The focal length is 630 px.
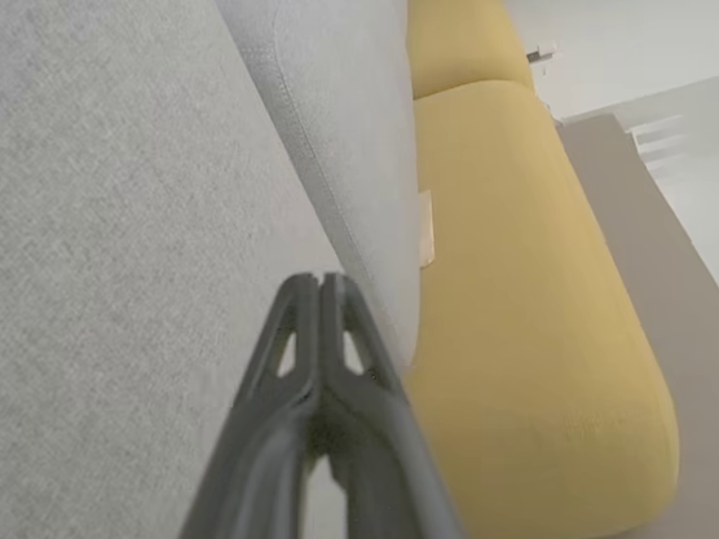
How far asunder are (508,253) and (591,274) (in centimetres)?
14.0

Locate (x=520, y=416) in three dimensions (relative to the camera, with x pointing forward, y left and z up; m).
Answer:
(0.889, -0.219, -0.200)

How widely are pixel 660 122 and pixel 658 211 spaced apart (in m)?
0.550

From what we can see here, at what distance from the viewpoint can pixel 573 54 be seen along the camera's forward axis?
232.8cm

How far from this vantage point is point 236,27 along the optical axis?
0.629m

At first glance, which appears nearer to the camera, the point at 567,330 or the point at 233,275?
the point at 233,275

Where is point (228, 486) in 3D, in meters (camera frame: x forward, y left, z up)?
(0.065, 0.013, -0.022)

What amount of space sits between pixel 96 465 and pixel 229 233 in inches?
5.51

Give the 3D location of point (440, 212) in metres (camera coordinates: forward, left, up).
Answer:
(1.290, -0.162, 0.117)

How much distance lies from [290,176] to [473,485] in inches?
25.43

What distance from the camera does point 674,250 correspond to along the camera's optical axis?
1464 mm

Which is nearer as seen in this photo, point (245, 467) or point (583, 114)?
point (245, 467)

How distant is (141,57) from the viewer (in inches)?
10.39

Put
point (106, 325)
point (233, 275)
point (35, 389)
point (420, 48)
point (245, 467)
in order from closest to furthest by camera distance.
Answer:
point (245, 467) → point (35, 389) → point (106, 325) → point (233, 275) → point (420, 48)

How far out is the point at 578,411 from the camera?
2.873ft

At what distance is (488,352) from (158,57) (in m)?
0.786

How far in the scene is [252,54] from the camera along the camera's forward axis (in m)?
0.618

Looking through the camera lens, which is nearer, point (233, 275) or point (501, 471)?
point (233, 275)

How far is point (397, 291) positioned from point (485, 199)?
504 mm

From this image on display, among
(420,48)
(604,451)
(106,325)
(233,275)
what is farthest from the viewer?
(420,48)

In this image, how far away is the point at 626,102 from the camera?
195.6 cm

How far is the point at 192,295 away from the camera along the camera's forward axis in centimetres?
26.1

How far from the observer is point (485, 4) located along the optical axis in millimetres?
2129
